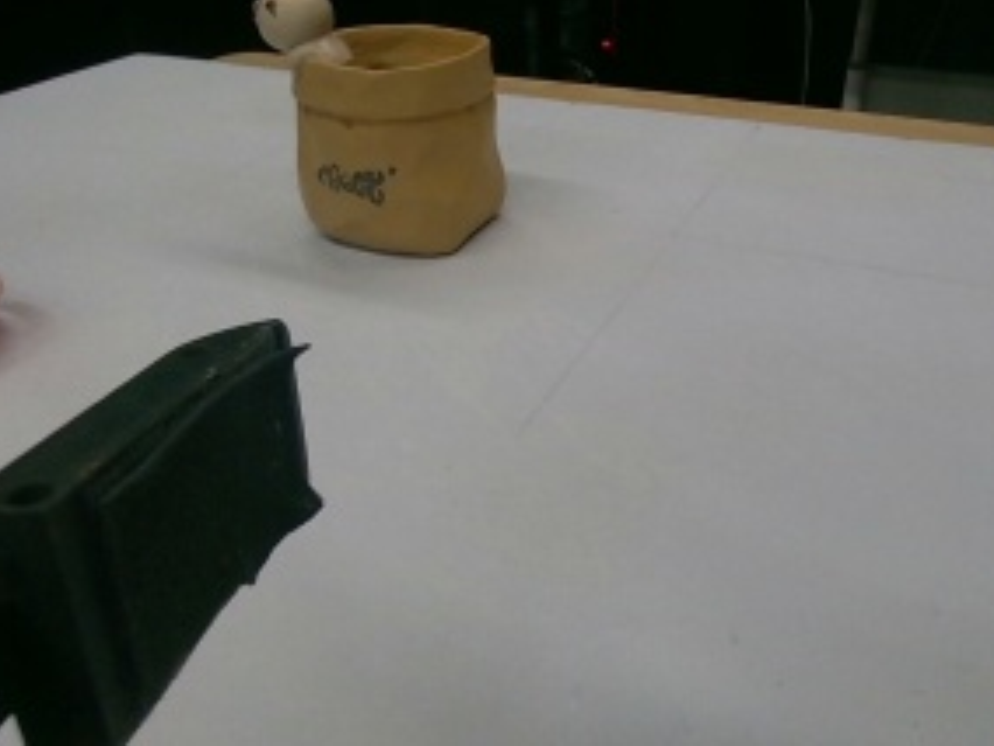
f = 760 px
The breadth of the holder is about 77 millimetres.
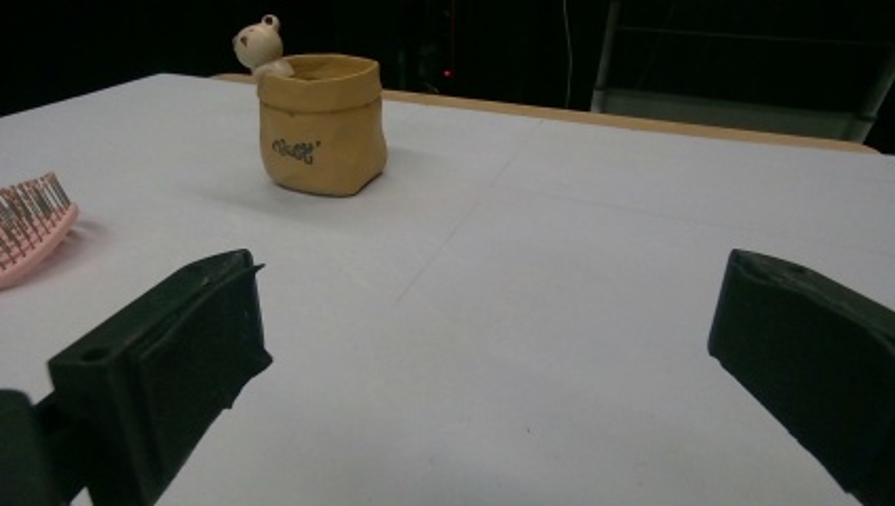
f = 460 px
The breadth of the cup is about 78 millimetres.
